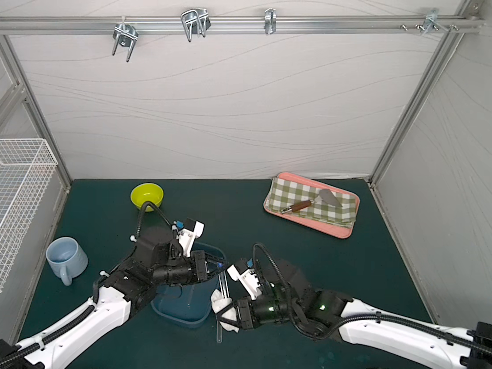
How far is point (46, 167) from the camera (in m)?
0.779
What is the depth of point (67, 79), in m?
0.957
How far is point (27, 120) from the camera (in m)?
1.015
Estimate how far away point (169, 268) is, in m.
0.670
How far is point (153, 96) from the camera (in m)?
1.006
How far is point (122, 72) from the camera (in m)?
0.943
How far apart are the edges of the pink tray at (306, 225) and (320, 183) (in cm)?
18.5
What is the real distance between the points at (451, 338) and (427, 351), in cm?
3.8
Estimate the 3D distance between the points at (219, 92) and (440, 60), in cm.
62.0
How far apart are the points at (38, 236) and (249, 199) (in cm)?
73.5
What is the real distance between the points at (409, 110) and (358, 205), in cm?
34.1
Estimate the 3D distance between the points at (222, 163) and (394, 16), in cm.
65.5
